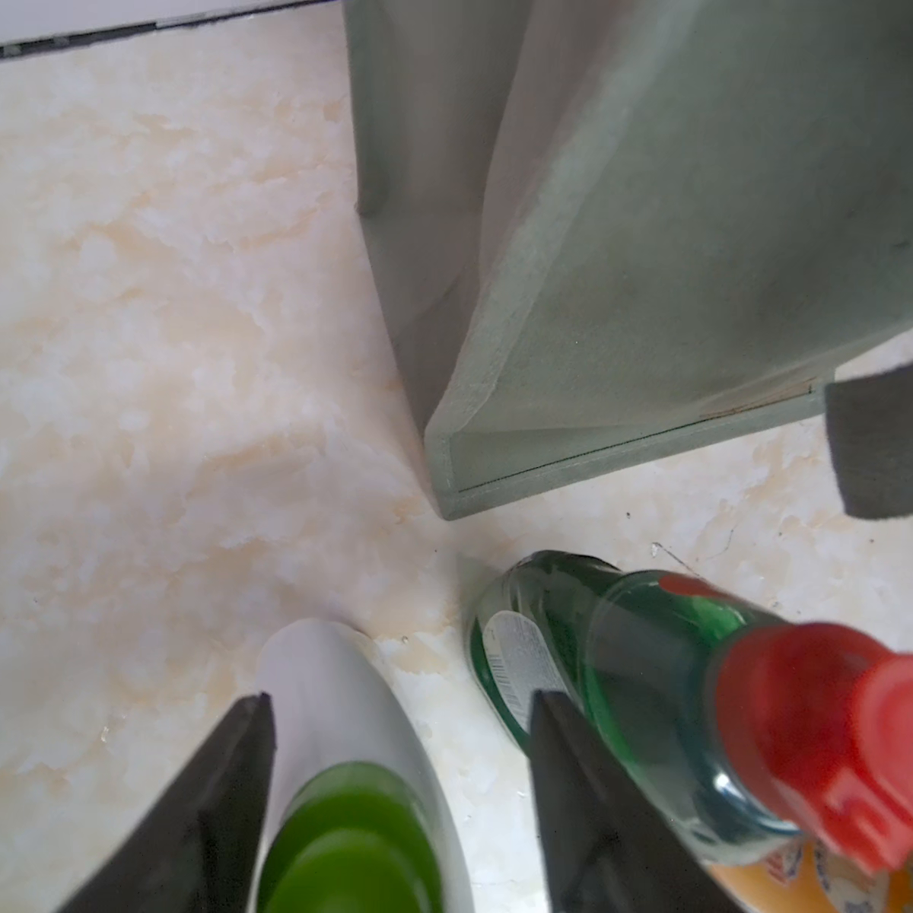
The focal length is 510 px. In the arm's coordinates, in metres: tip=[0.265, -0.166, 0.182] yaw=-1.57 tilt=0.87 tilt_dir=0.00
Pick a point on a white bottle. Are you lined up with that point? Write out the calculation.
White bottle: pixel (356, 825)
Where the gripper would land if lowered straight down: (394, 691)
Error right in the picture ≈ -0.007 m
Error up in the picture ≈ -0.012 m
Picture right, in the arm's axes = (cos(yaw), sin(yaw)) = (cos(-1.57), sin(-1.57)) = (0.001, -1.000)
Picture up, in the arm's axes = (-sin(yaw), cos(yaw)) = (1.000, 0.001)
Move = error right × picture right + error up × picture up = -0.007 × (0.001, -1.000) + (-0.012) × (1.000, 0.001) = (-0.012, 0.007) m
New position = tip + move = (0.265, -0.166) + (-0.012, 0.007) = (0.253, -0.159) m
Distance to move = √((-0.012)² + 0.007²) = 0.014 m
Lined up (within 0.02 m)? 0.014 < 0.02, so yes
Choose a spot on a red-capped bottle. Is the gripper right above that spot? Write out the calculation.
Red-capped bottle: pixel (777, 730)
Where the gripper would land if lowered straight down: (394, 691)
Error right in the picture ≈ 0.057 m
Error up in the picture ≈ 0.002 m
Picture right, in the arm's axes = (cos(yaw), sin(yaw)) = (cos(-1.57), sin(-1.57)) = (0.001, -1.000)
Picture up, in the arm's axes = (-sin(yaw), cos(yaw)) = (1.000, 0.001)
Move = error right × picture right + error up × picture up = 0.057 × (0.001, -1.000) + 0.002 × (1.000, 0.001) = (0.002, -0.057) m
New position = tip + move = (0.265, -0.166) + (0.002, -0.057) = (0.267, -0.223) m
Distance to move = √(0.002² + (-0.057)²) = 0.057 m
Lined up (within 0.02 m)? 0.057 ≥ 0.02, so no
